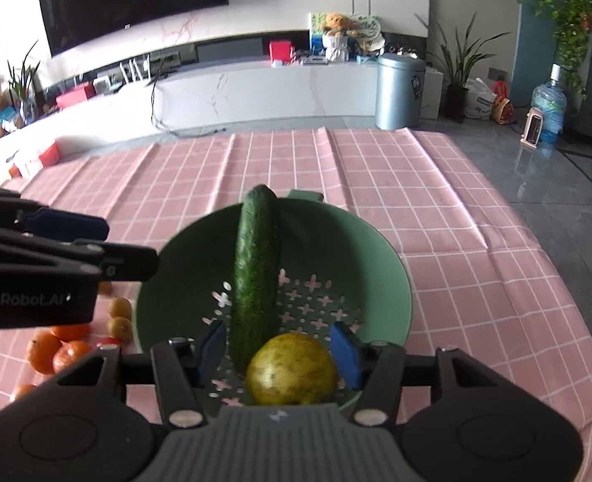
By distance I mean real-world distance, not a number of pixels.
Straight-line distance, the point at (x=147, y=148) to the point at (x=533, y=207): one hundred forty-three centimetres.
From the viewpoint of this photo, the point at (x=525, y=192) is one hundred sixteen centimetres away.
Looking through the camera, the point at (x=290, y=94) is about one hundred fifty-eight centimetres away.
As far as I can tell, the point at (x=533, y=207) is one hundred eight centimetres from the camera.
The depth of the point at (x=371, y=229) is twenty-five centimetres.
